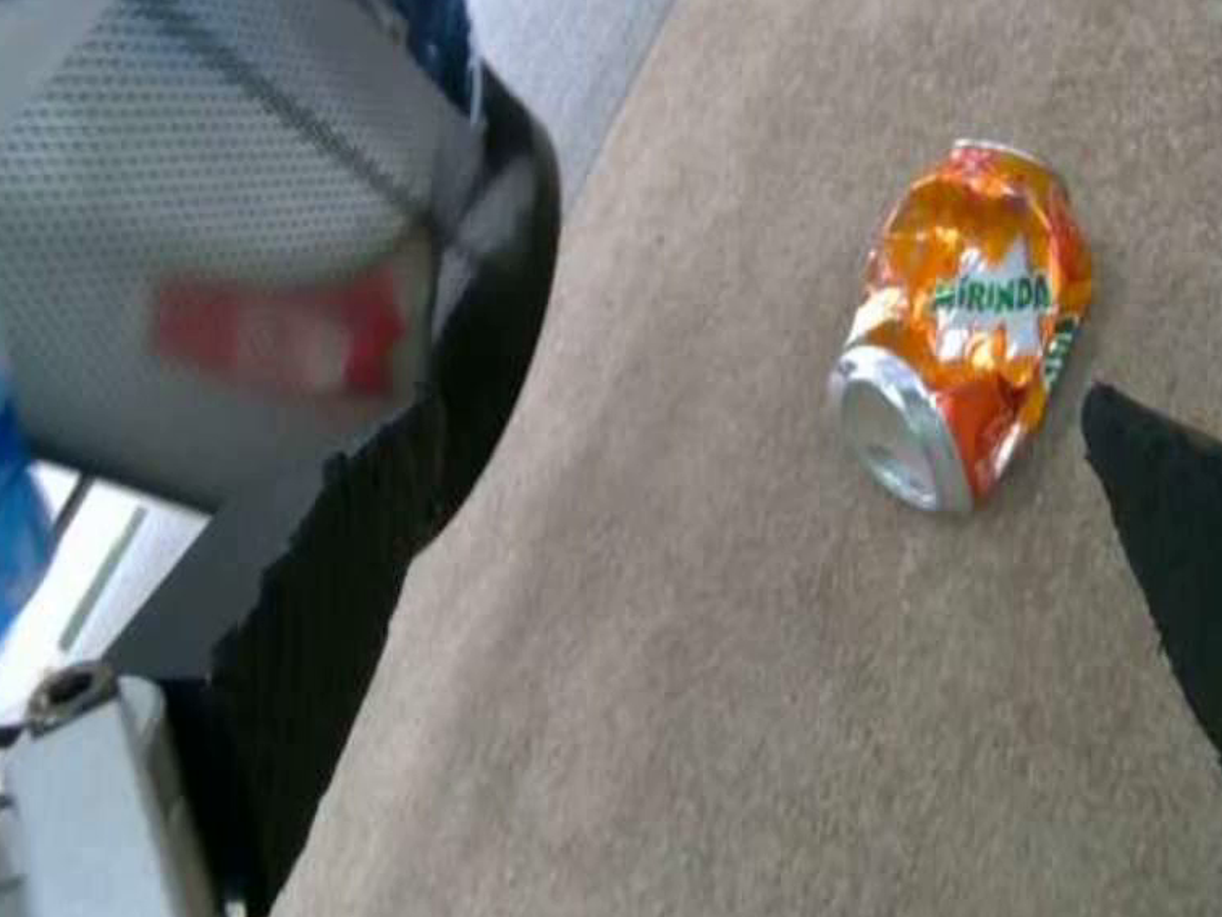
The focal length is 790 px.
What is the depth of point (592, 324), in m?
0.621
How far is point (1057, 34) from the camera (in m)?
0.370
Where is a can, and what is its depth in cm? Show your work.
Location: (980, 277)
Edges: (863, 285), (1062, 367)
Size in the image = √((1062 - 863)² + (367 - 285)²) = 215 px
True size ≈ 8.6 cm
Distance = focal length · true size / size in the image = 790 · 8.6 / 215 = 31.6 cm
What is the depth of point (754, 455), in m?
0.408
